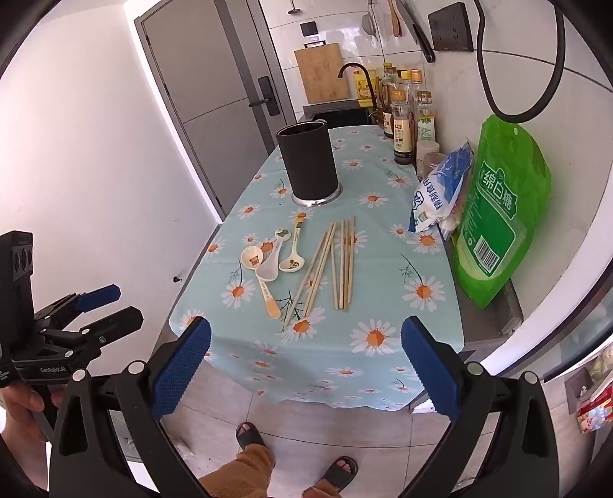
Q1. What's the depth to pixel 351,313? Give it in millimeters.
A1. About 307 millimeters

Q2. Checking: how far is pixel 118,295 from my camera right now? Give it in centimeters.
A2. About 20.2 centimeters

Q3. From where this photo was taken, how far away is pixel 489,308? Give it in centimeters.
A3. About 24.4 centimeters

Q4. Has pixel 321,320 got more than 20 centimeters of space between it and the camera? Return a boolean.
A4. True

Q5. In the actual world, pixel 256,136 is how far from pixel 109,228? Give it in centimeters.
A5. About 115.8 centimeters

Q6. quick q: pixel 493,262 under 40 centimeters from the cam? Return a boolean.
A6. True

